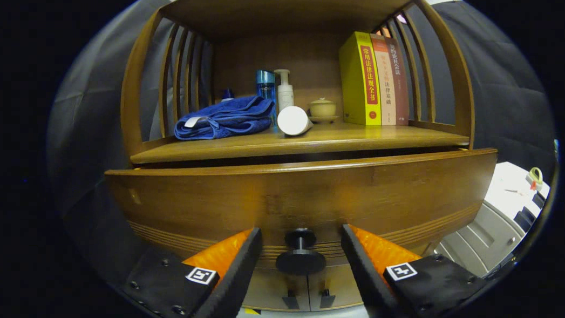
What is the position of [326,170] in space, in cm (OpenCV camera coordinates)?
(3.3, 1.0, 12.8)

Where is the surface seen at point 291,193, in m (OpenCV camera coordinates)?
(0.007, 0.031, 0.135)

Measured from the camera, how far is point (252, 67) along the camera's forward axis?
0.493m

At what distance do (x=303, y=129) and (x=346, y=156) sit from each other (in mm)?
66

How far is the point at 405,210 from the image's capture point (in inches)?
5.28

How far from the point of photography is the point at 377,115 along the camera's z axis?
341mm

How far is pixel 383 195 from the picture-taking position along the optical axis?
0.431 ft

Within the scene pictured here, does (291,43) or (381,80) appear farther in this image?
(291,43)

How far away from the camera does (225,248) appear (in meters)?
0.109

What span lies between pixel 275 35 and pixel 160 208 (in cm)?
61.6

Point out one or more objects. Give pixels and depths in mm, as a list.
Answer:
- knob (301,256): 115 mm
- table (328,141): 186 mm

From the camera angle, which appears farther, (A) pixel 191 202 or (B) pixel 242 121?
(B) pixel 242 121

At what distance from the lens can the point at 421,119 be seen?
29.4 cm

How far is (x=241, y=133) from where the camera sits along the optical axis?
0.985 ft

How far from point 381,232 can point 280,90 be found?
0.459m

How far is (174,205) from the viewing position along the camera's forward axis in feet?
0.493

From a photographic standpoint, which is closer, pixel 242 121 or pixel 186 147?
pixel 186 147

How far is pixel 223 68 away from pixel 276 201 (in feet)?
1.852
